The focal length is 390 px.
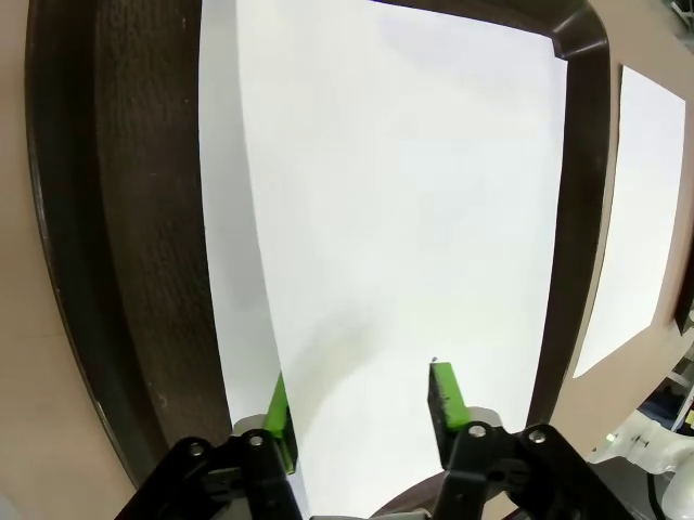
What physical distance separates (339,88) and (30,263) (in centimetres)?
14.4

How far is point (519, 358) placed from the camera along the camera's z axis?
0.260 metres

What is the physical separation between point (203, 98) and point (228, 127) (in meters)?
0.015

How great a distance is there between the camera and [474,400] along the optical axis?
9.89 inches

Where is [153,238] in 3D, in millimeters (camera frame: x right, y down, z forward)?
(-72, -9, 137)

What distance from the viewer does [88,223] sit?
123mm

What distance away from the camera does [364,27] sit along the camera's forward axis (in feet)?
0.476

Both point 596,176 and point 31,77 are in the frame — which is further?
point 596,176

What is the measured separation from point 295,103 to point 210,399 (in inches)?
5.31

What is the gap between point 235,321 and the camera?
0.529ft

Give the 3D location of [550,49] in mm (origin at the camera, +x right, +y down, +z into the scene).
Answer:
(126, -130, 191)

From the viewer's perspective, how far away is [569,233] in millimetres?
232

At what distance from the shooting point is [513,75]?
0.608ft

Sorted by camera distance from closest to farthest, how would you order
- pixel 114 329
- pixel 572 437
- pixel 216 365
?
pixel 114 329 → pixel 216 365 → pixel 572 437

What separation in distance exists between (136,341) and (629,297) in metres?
0.443

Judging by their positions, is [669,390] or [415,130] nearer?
[415,130]

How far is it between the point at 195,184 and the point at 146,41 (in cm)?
5.9

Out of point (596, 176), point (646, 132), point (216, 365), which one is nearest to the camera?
point (216, 365)

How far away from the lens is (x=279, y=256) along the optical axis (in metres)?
0.161

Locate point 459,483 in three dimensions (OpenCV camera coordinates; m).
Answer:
(0.027, 0.052, 0.079)

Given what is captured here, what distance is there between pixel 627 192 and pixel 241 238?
12.81 inches

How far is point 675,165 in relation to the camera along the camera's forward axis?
33.0 centimetres

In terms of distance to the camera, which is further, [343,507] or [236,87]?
[343,507]
